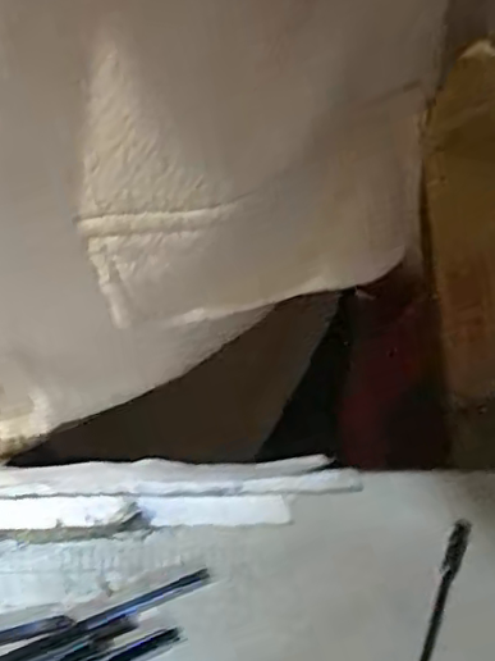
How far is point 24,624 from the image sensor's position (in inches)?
8.55

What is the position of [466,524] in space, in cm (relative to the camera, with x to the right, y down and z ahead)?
(6.8, 6.1, 23.9)

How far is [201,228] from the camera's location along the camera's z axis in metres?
0.21

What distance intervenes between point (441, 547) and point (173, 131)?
143 mm

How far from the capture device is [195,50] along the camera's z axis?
0.592 feet

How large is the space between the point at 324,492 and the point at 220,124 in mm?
115

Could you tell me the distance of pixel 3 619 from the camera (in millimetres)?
218

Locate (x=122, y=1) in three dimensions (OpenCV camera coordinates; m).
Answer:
(-0.028, -0.069, 0.176)

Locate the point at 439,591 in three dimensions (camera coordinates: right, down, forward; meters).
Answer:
(0.058, 0.079, 0.228)

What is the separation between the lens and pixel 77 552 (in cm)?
22.8

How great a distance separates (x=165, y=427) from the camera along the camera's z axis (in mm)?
378

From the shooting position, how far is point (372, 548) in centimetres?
23.3

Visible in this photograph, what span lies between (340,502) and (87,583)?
0.08 meters

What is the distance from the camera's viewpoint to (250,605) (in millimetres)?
224

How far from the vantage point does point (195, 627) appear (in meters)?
0.22

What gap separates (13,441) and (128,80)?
0.13 metres

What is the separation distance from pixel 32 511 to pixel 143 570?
0.129ft

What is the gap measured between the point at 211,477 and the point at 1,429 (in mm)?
75
